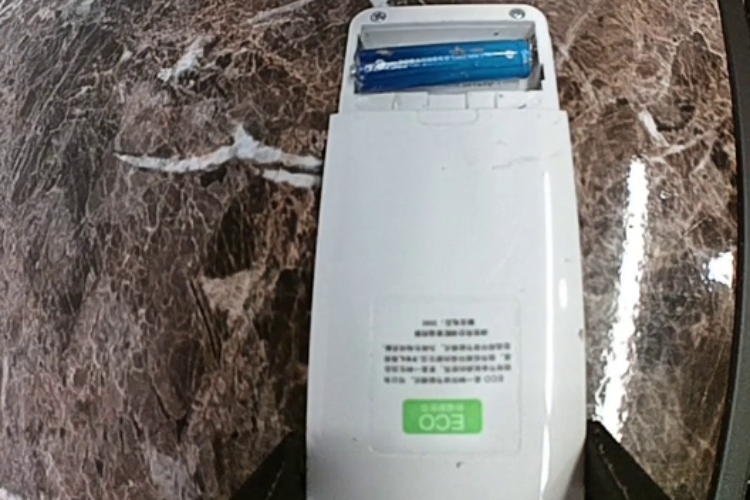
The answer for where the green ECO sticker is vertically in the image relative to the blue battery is down.
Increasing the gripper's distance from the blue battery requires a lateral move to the right.
